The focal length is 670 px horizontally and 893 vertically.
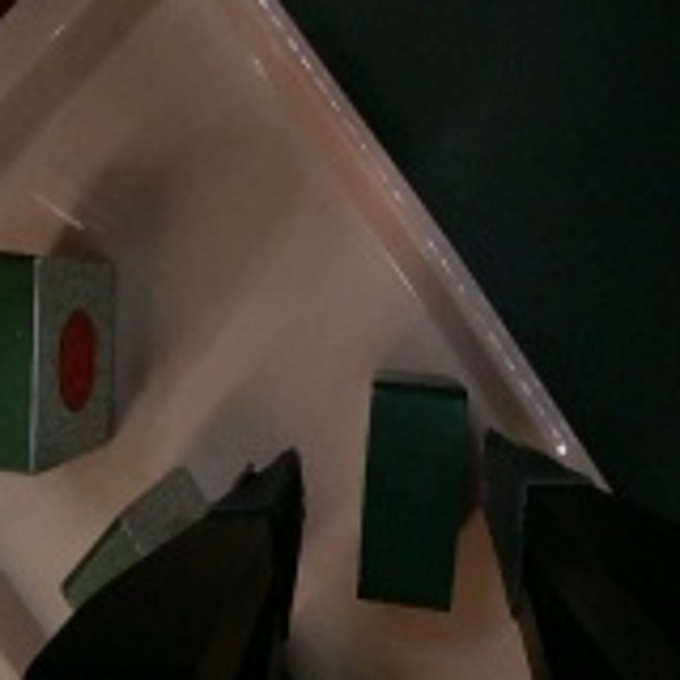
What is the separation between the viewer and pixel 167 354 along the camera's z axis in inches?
7.10

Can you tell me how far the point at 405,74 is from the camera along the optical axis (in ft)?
0.57

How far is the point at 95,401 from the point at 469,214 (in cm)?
10.3

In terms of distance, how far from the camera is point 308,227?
0.18 metres

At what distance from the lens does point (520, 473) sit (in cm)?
12.2

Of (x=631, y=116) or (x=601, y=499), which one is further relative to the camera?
(x=631, y=116)

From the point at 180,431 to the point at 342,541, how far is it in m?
0.05

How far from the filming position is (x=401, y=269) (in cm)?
17.4

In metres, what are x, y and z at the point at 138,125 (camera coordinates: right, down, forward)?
(-0.053, -0.042, 0.180)

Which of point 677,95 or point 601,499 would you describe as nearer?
point 601,499

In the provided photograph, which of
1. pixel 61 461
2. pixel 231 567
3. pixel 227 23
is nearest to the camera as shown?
pixel 231 567

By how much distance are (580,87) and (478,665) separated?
11.7cm

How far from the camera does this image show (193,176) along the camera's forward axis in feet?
0.59

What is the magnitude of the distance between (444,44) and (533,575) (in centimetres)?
10.5

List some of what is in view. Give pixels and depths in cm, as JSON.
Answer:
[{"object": "flat pink tray", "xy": [282, 180], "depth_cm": 17.7}, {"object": "dark green sushi block", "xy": [422, 546], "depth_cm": 15.1}]

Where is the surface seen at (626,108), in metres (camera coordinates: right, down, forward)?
(0.073, -0.044, 0.170)

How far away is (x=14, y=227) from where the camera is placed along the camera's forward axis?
7.22 inches

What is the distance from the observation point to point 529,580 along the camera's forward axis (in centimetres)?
12.2
